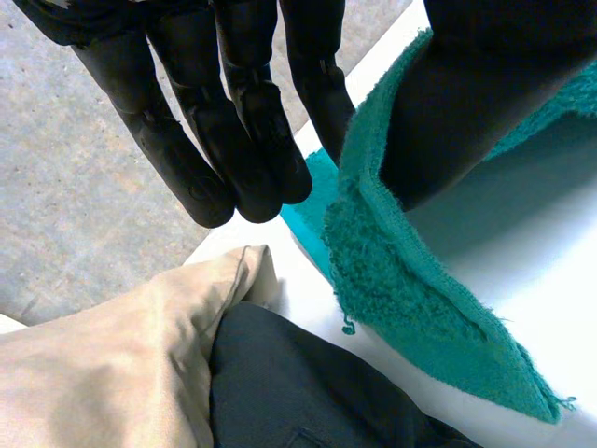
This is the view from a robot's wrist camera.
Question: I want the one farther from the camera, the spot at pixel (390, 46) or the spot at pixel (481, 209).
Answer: The spot at pixel (390, 46)

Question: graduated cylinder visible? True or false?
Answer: False

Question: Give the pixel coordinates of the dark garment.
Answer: (309, 392)

